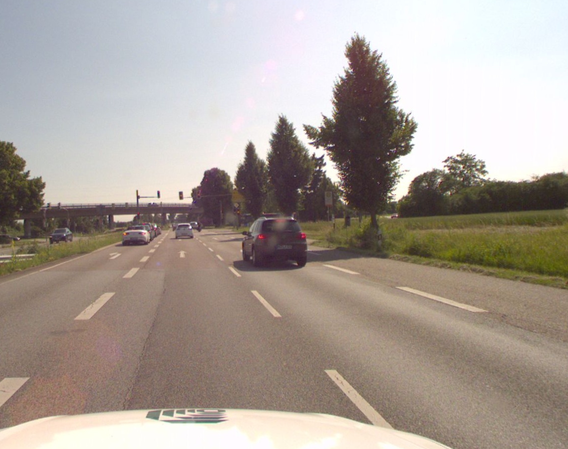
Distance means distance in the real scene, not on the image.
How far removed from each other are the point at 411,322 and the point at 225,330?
9.18 feet

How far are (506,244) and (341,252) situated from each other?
26.5 feet

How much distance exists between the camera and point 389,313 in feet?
27.7

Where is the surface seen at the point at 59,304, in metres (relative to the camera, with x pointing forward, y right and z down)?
(8.75, -4.36, 1.54)

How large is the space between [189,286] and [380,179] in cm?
1846

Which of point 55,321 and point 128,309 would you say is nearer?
point 55,321

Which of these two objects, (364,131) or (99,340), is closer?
(99,340)

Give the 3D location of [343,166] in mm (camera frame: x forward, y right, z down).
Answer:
(29061, 3107, -3282)

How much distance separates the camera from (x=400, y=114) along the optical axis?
29328 mm

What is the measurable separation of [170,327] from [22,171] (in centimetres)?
6686

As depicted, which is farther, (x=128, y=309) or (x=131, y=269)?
(x=131, y=269)

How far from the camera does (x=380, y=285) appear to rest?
1195 cm

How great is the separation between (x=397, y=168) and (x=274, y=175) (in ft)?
66.3

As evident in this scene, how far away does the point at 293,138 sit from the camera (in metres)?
48.4

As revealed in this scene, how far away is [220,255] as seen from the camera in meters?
22.6

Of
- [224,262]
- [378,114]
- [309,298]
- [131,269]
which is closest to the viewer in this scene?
[309,298]

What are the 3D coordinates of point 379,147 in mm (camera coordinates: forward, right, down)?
(27866, 4807, -4120)

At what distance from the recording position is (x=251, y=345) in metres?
6.04

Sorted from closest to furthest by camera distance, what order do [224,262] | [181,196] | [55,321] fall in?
[55,321] < [224,262] < [181,196]

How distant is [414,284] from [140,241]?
974 inches

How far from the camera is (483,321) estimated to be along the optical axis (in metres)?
8.02

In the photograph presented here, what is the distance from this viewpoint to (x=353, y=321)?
7831 millimetres

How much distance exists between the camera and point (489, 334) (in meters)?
7.09
